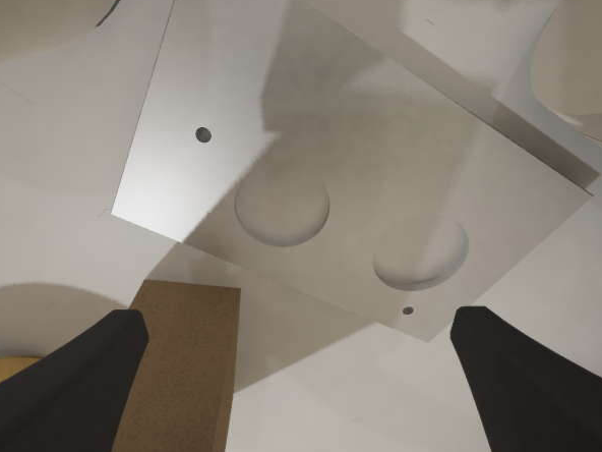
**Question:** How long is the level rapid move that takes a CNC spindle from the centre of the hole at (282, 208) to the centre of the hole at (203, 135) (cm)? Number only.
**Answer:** 4

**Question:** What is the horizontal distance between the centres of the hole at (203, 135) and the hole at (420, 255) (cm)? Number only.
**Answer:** 10

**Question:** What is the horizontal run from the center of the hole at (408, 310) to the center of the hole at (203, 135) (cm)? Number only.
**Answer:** 12

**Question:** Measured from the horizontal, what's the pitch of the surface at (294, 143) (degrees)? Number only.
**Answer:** 0

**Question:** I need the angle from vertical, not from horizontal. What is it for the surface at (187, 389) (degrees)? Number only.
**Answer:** 0

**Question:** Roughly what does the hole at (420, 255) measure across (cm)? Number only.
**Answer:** 4

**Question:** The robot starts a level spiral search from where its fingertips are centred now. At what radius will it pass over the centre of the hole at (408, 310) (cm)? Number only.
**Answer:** 8

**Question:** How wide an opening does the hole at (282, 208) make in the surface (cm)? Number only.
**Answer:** 4

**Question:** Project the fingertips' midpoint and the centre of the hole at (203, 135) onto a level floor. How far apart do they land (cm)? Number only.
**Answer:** 5

